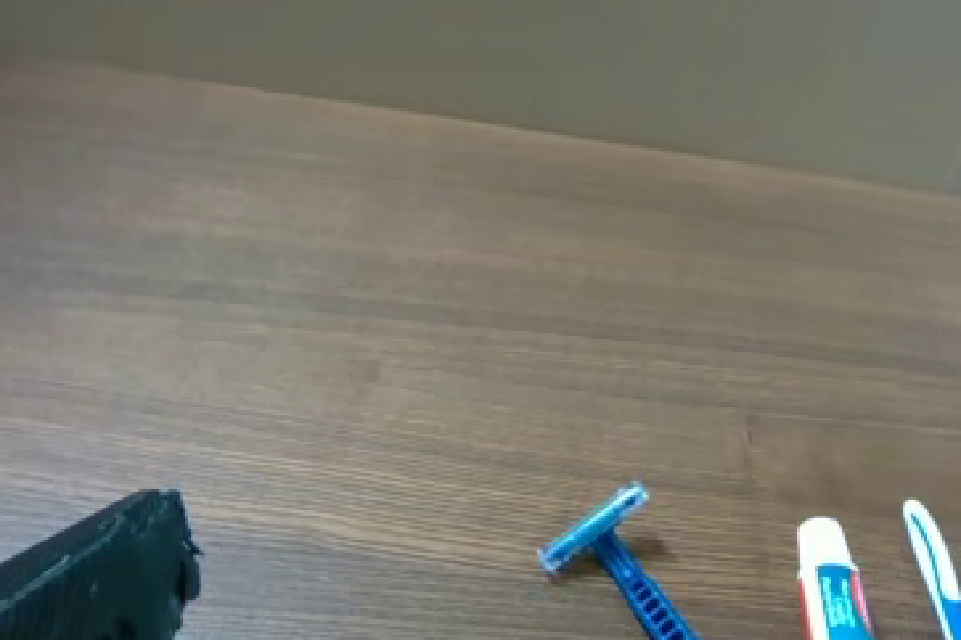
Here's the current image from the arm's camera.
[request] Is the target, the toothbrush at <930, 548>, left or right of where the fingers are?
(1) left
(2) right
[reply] 2
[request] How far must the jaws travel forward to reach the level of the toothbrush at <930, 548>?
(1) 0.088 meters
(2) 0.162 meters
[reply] 2
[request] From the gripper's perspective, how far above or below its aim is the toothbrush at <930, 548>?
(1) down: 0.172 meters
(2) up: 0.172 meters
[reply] 1
